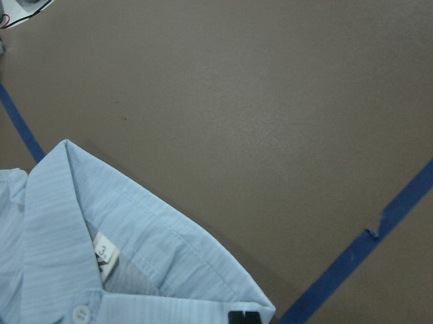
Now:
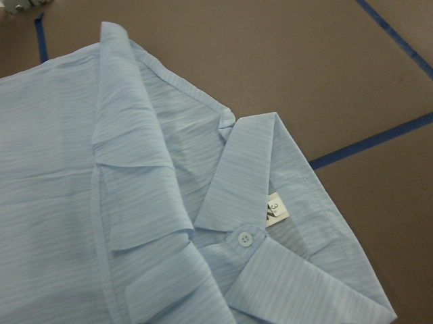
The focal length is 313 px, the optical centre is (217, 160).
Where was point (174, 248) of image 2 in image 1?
out of view
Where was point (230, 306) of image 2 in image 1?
out of view
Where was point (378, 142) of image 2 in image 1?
out of view
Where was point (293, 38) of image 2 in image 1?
out of view
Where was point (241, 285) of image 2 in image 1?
out of view
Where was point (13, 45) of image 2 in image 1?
out of view
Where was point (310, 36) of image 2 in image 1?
out of view
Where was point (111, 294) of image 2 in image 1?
out of view
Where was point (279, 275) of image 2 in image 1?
out of view
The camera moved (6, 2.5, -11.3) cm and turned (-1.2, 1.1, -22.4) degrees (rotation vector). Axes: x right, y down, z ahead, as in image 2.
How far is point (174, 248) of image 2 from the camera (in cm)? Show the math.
Same point in image 1: out of view, so can't triangulate
Depth by eye: about 26.0 cm
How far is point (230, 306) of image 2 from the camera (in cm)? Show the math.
Same point in image 1: out of view, so can't triangulate
Depth by eye: about 24.4 cm
